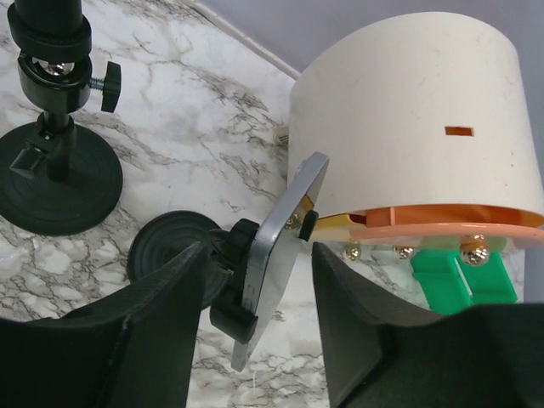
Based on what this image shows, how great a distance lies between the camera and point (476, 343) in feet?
0.108

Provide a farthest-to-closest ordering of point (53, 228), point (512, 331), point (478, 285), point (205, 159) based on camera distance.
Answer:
point (478, 285), point (205, 159), point (53, 228), point (512, 331)

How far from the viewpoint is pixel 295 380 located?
0.410 metres

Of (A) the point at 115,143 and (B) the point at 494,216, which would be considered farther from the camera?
(A) the point at 115,143

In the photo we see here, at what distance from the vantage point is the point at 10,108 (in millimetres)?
314

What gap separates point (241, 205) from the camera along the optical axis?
415mm

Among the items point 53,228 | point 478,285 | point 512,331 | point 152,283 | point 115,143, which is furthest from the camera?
point 478,285

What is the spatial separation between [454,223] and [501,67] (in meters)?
0.150

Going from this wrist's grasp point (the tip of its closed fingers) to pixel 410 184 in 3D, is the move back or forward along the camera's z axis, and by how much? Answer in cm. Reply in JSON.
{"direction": "forward", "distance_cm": 9.0}

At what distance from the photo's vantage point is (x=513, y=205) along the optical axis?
0.790 ft

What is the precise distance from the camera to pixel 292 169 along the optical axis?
0.351 metres

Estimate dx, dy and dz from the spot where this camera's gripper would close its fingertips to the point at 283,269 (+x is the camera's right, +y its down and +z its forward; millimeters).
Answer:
(12, 16, 38)

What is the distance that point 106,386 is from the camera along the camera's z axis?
62 mm

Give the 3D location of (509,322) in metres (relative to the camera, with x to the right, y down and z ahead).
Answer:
(0.024, 0.012, 0.033)

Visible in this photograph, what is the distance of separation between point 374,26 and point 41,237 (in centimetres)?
35.6

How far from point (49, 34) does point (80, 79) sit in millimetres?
24

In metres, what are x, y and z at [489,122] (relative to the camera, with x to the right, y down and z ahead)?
(0.164, -0.065, 0.253)

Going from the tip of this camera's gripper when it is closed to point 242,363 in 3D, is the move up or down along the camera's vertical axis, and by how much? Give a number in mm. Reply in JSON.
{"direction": "down", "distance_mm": 75}

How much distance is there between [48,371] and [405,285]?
1.799ft

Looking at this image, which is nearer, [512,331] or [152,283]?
[512,331]

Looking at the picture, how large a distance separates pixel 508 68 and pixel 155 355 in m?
0.344

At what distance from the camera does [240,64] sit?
0.450 meters

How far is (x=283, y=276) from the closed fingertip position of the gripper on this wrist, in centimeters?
5.6

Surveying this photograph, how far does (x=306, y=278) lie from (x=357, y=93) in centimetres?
25.2

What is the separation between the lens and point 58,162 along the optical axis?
0.859ft

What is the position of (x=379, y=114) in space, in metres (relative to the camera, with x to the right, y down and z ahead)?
(0.083, -0.074, 0.263)

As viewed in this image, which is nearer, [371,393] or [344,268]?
[371,393]
